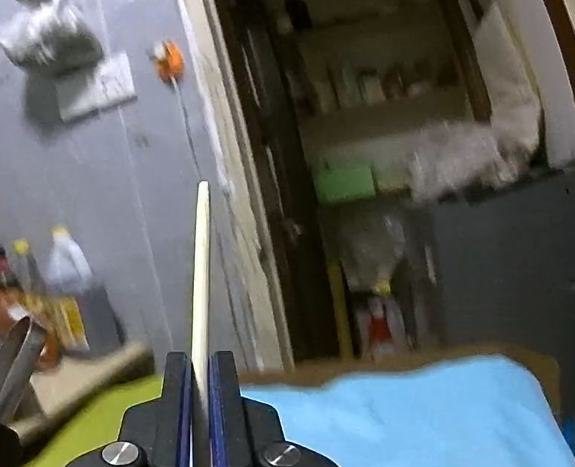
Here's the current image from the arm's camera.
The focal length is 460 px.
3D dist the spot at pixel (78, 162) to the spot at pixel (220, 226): 31 cm
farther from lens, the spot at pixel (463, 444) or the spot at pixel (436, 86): The spot at pixel (436, 86)
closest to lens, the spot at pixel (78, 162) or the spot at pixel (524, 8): The spot at pixel (78, 162)
